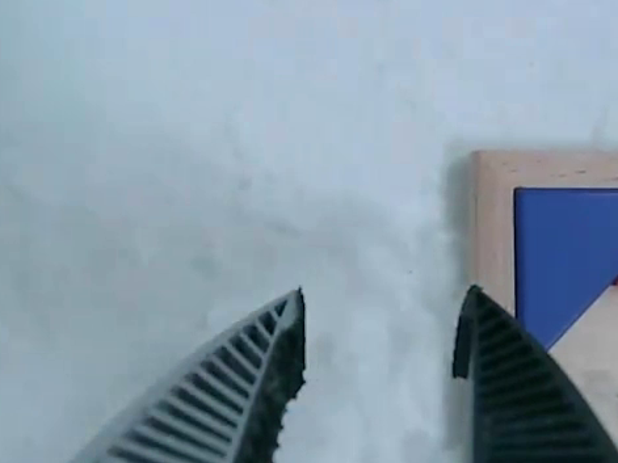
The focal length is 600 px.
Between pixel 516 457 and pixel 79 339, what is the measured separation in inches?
4.21

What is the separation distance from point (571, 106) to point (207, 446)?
0.118 meters

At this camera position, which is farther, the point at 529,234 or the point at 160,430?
the point at 529,234

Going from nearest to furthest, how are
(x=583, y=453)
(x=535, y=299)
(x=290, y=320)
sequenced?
1. (x=583, y=453)
2. (x=290, y=320)
3. (x=535, y=299)

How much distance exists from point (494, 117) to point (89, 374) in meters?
0.119

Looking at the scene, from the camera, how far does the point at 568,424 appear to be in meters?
0.093

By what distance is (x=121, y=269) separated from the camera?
0.492ft

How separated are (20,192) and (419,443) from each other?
117 mm

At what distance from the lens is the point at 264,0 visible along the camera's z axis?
0.148 meters

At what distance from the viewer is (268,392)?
0.106 m

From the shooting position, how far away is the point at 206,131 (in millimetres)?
149

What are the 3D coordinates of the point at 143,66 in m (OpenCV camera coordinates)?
(-0.041, -0.041, 0.148)

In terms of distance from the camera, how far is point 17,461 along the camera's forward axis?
15.2cm

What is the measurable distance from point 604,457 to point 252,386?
0.055m

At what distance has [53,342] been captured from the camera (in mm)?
151

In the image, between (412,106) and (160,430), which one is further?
(412,106)

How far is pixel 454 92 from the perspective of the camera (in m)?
0.149

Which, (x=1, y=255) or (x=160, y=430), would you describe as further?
(x=1, y=255)

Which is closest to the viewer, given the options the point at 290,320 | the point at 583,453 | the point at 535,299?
the point at 583,453

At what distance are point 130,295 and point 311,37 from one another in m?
0.079

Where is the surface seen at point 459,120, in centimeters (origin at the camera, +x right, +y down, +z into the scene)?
(3.8, -2.8, 14.9)

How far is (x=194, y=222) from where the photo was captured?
149 mm

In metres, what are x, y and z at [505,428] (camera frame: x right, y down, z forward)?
(0.030, 0.030, 0.094)
